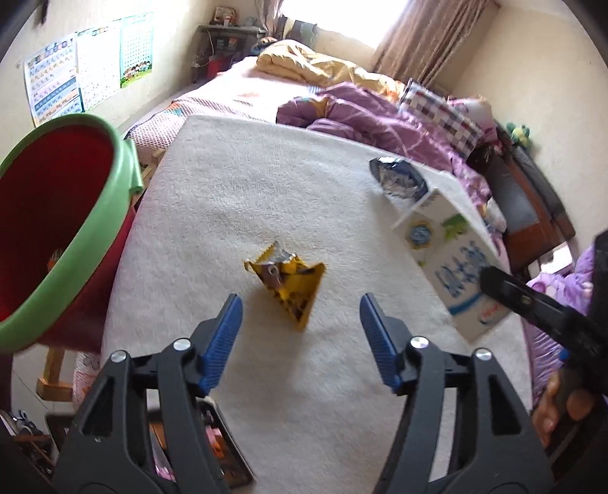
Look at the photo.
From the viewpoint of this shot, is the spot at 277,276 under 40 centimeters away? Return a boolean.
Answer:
true
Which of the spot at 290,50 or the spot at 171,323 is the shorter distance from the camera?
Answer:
the spot at 171,323
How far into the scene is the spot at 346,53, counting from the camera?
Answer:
about 203.8 centimeters
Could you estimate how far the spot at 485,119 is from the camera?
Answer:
about 118.5 centimeters
